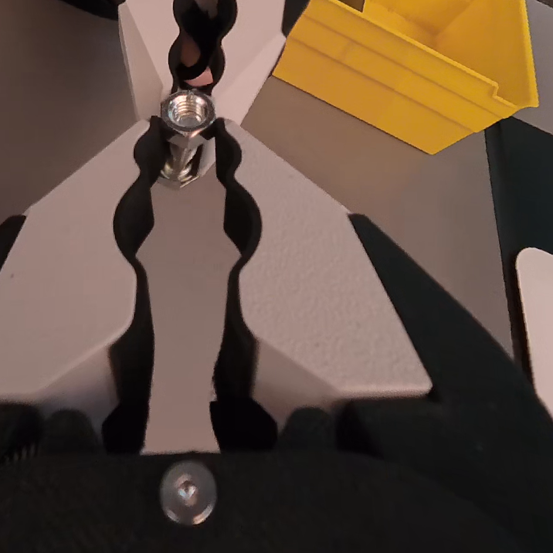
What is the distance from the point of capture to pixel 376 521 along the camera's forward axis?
0.189 ft

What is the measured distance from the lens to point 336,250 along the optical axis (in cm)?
9.1

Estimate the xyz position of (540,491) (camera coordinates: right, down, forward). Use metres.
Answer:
(0.029, 0.022, 0.067)

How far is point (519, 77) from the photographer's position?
399 millimetres

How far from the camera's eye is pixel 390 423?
0.229 ft

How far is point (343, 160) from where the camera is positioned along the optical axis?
414mm

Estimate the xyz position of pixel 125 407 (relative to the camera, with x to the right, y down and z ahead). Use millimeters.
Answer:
(-86, 69, 277)

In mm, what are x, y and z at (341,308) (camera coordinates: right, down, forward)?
(9, 4, 82)

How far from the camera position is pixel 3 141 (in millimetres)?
281

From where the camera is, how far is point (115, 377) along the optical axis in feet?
0.24

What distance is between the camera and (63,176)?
0.966 feet

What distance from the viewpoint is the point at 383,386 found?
7.3 centimetres
